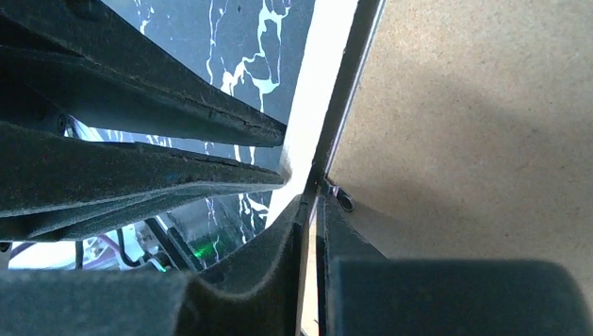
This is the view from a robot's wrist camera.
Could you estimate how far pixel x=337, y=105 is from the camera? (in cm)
The distance between the lens and pixel x=337, y=105 is 12.6 centimeters.
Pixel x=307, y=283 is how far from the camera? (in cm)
Pixel x=307, y=283 lies at roughly 19.0 centimeters from the camera.
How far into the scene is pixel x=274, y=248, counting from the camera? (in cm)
The camera is separated from pixel x=274, y=248 by 9.3 centimeters.
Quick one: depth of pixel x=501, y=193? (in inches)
Pixel x=501, y=193 lies at roughly 3.8 inches from the camera.
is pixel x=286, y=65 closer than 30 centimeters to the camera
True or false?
True
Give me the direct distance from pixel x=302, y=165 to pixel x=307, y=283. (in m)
Straight-line distance, pixel x=302, y=165 to pixel x=307, y=283: 0.071 meters.
